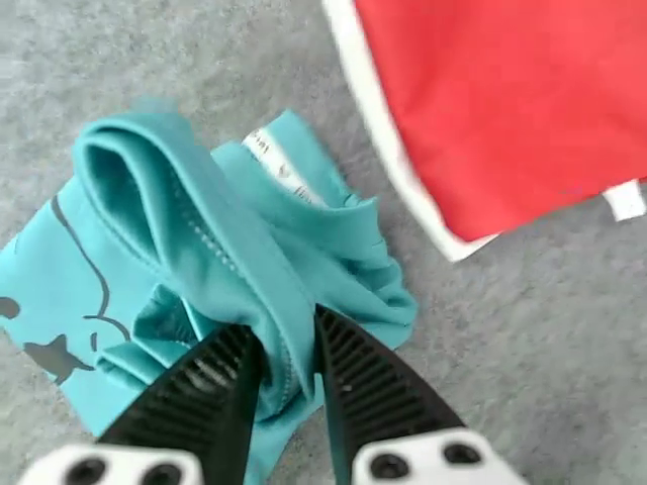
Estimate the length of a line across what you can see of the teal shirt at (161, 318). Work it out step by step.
Real size ~ 16.1 cm
Edge pixels: (72, 409), (325, 152)
Apparent size = sqrt((325 - 72)**2 + (409 - 152)**2) = 361 px
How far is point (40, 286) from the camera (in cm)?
19.1
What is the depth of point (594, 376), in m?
0.249
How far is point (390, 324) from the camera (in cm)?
19.5
